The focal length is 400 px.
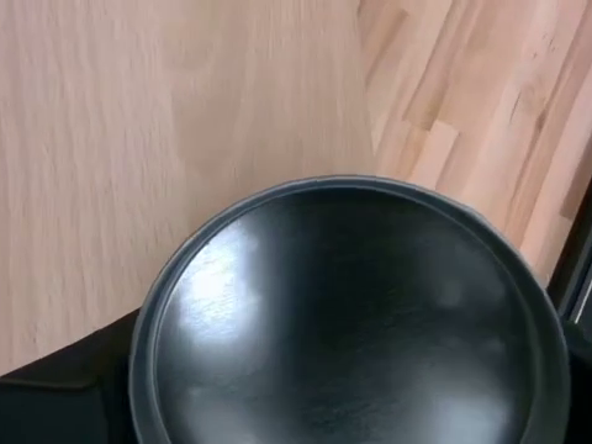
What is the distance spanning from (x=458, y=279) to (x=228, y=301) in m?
0.038

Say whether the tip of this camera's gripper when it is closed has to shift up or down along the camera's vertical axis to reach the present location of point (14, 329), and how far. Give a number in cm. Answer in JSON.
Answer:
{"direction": "down", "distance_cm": 2.3}

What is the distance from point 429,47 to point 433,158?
0.092m

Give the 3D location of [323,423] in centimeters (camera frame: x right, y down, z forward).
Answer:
(0.4, 3.2, 6.2)

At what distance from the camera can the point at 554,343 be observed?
71 mm

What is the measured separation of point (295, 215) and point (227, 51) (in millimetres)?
121

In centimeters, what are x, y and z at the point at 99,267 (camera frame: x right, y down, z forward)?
(-7.8, 1.8, 15.9)

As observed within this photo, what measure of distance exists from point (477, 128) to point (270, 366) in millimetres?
336

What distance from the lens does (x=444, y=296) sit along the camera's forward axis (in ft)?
0.218

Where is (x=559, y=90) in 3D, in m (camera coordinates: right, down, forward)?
(0.233, -0.116, 0.351)

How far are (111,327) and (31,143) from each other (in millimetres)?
114

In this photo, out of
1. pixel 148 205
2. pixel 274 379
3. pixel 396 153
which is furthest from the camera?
pixel 396 153

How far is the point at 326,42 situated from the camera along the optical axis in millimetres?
169

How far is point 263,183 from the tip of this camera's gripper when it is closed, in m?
0.072

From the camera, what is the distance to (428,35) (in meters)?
0.331

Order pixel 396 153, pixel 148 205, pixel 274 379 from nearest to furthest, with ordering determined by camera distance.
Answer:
1. pixel 274 379
2. pixel 148 205
3. pixel 396 153

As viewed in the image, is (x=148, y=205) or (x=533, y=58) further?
(x=533, y=58)

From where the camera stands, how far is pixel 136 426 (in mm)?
66

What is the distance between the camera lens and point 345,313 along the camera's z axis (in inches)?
2.58

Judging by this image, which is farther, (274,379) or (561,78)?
(561,78)

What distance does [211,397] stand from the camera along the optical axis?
6.2cm

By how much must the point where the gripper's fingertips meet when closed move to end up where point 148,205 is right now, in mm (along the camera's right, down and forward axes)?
(-69, -26, 52)

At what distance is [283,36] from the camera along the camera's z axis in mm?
167

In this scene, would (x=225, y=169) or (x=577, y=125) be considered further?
(x=577, y=125)

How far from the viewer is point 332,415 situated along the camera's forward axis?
0.062 m

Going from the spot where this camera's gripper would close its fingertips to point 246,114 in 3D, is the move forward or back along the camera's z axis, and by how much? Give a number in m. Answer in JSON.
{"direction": "forward", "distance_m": 0.056}

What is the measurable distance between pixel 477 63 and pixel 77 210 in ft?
1.079
